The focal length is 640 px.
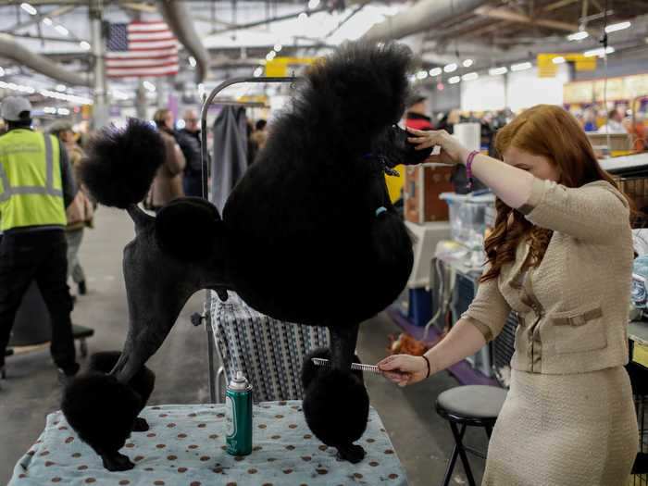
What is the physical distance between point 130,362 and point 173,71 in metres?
9.63

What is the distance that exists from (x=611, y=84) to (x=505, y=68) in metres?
5.09

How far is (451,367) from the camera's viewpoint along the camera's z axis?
3980 mm

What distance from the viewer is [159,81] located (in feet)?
68.2

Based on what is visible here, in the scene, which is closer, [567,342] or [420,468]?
[567,342]

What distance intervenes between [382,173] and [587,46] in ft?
45.9

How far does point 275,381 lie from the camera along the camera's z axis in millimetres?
2527

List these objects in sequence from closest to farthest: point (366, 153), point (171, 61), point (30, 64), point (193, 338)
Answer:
point (366, 153)
point (193, 338)
point (171, 61)
point (30, 64)

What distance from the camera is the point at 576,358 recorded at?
1.36m

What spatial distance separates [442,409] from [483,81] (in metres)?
17.9

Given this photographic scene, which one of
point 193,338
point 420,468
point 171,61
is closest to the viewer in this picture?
point 420,468

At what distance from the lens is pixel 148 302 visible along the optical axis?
4.52ft

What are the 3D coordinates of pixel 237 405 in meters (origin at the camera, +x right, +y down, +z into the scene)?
(-0.22, 0.41, 1.62)

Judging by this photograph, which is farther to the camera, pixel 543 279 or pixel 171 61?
pixel 171 61

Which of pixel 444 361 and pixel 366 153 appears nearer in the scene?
pixel 366 153

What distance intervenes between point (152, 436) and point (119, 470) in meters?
0.20

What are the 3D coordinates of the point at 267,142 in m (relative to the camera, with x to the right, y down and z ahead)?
(-0.11, -0.19, 1.20)

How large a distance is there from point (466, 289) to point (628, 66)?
46.0 feet

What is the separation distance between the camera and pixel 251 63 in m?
18.5

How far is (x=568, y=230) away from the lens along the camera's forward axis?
1.24 metres

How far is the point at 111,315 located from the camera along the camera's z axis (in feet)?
18.1

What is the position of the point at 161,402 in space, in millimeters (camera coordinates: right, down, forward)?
(-935, 916, 3701)

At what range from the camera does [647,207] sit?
2.61 metres
